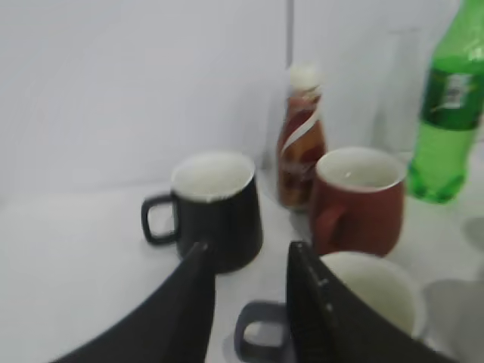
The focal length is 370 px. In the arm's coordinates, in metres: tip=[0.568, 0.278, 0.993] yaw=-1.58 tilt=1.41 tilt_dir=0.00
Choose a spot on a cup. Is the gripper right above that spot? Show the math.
Cup: pixel (214, 200)
Going straight down, the gripper lands: below the picture
Error right in the picture ≈ -0.031 m
Error up in the picture ≈ 0.173 m
Picture right, in the arm's axes = (cos(yaw), sin(yaw)) = (cos(-1.58), sin(-1.58)) = (-0.009, -1.000)
Picture up, in the arm's axes = (-sin(yaw), cos(yaw)) = (1.000, -0.009)
Move = error right × picture right + error up × picture up = -0.031 × (-0.009, -1.000) + 0.173 × (1.000, -0.009) = (0.173, 0.029) m
Target = tip + move = (0.568, 0.278) + (0.173, 0.029) = (0.741, 0.307) m
Distance to move = √(0.173² + 0.029²) = 0.175 m
Lined up (within 0.02 m)? 0.175 ≥ 0.02, so no
